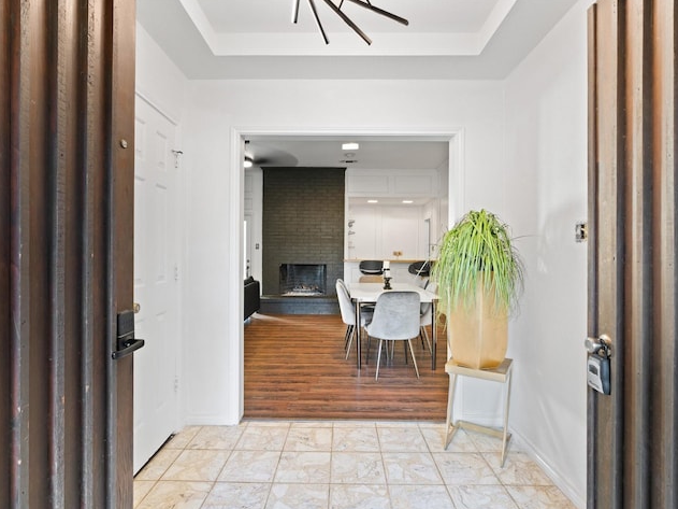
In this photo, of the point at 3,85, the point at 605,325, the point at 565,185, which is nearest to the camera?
the point at 3,85

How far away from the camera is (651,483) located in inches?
29.1

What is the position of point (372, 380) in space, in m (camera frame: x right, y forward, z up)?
(0.30, 3.29, -1.15)

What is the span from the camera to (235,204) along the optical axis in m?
2.42

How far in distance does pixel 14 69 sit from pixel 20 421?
586mm

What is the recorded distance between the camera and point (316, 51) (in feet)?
6.93

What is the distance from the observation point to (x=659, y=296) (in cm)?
73

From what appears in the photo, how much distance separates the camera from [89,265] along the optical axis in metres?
0.76

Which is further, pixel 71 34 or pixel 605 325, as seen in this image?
pixel 605 325

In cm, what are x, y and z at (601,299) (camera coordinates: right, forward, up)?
(64, 88, -11)

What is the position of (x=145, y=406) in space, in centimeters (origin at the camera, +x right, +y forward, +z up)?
(-107, 199, -84)

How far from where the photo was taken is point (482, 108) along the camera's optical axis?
2.41 metres

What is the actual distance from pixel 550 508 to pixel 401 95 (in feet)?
7.94

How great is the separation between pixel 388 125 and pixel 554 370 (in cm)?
175

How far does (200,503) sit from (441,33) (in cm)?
278

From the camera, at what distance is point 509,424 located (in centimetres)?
231

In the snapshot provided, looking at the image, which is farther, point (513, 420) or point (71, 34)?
point (513, 420)

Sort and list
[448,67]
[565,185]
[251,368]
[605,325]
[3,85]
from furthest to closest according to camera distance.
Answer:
1. [251,368]
2. [448,67]
3. [565,185]
4. [605,325]
5. [3,85]

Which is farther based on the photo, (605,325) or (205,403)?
(205,403)

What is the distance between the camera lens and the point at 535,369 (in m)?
2.07

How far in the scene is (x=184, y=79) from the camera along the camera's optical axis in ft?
7.74

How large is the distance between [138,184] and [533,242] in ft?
7.25

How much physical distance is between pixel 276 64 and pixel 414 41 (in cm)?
84
